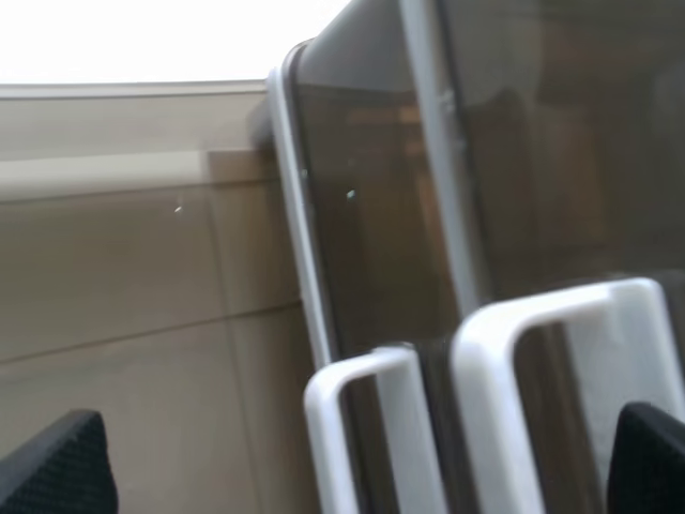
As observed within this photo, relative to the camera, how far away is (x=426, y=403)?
0.20 m

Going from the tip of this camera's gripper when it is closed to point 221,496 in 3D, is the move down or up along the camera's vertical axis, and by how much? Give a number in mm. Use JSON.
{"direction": "down", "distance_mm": 82}

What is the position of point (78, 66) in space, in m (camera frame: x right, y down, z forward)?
(-0.120, -0.087, 0.298)

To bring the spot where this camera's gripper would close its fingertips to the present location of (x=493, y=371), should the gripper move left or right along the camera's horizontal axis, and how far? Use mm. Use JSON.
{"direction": "right", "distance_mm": 23}

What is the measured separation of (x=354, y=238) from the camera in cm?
22.5

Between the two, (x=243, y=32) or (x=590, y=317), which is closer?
(x=590, y=317)

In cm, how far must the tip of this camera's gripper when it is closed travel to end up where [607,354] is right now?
5.3

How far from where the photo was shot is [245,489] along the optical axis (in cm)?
31.4

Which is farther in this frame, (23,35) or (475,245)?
(23,35)

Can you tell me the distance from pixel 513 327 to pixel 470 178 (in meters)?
0.07

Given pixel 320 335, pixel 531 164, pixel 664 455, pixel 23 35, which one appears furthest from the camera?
pixel 23 35

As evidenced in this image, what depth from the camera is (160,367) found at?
11.93 inches

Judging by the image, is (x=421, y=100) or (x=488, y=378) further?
(x=421, y=100)

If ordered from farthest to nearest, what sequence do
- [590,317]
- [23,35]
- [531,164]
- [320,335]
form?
[23,35], [320,335], [531,164], [590,317]

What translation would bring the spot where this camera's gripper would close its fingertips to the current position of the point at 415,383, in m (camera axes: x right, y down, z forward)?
(0.019, 0.007, 0.074)

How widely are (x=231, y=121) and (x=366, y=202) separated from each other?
101 millimetres

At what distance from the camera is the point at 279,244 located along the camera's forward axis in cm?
33.5

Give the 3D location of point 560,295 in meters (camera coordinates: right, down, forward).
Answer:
(0.043, 0.007, 0.130)

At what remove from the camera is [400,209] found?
7.92 inches

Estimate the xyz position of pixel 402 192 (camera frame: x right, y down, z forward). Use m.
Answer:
(0.018, -0.020, 0.200)

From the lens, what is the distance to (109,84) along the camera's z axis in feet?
0.77

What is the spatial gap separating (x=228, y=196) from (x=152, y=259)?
1.92 inches

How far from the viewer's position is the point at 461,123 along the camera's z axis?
17.4 cm

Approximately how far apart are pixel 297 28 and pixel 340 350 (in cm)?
19.1

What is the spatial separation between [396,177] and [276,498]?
0.631 ft

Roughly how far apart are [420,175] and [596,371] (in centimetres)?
7.9

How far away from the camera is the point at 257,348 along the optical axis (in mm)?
325
